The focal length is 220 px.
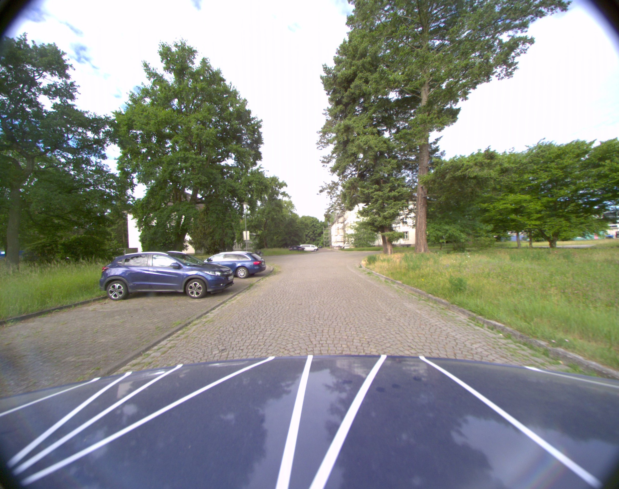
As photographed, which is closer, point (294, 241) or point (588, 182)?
point (588, 182)

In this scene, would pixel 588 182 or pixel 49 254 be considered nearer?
pixel 588 182

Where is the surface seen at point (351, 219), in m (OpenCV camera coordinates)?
(9.57, -6.36, 51.03)

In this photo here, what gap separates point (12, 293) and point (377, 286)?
37.3 feet

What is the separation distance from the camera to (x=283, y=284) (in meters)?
9.93

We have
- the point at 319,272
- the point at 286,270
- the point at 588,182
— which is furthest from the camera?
the point at 588,182

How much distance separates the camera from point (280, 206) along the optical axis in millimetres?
63160

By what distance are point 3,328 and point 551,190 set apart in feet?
118

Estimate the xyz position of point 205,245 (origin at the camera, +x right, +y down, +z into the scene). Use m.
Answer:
(-21.76, -0.39, 45.11)

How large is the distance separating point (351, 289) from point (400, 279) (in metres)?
2.17

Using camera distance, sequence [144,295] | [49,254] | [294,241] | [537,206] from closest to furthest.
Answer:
[144,295] → [537,206] → [49,254] → [294,241]

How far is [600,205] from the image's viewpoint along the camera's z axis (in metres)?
20.9

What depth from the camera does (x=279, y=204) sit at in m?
61.9

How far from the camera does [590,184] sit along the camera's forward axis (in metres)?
18.7

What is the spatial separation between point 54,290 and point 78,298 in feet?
2.11

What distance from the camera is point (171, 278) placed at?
7078 mm

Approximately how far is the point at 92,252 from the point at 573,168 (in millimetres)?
48358

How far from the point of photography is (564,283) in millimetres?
5940

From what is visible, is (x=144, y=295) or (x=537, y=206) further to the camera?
(x=537, y=206)

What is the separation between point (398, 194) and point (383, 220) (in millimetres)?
2487

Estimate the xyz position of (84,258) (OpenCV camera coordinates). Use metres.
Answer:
(-24.73, 1.31, 23.77)

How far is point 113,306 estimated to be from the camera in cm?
702

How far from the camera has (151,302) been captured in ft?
24.2
